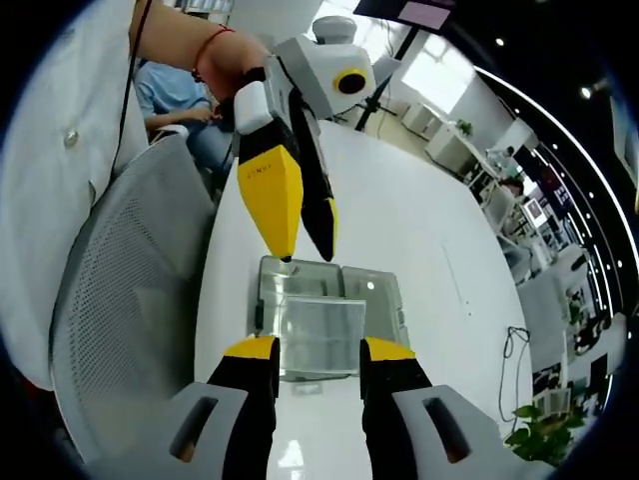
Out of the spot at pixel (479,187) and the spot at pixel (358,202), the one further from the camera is the spot at pixel (479,187).
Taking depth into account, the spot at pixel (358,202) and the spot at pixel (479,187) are 4.169m apart.
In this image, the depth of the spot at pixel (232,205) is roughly 0.351m.
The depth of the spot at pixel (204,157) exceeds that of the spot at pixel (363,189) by 0.294m.
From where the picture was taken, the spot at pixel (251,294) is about 0.284m away.
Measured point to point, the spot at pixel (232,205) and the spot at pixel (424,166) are 0.854m apart.
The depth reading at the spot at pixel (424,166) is 0.839m.
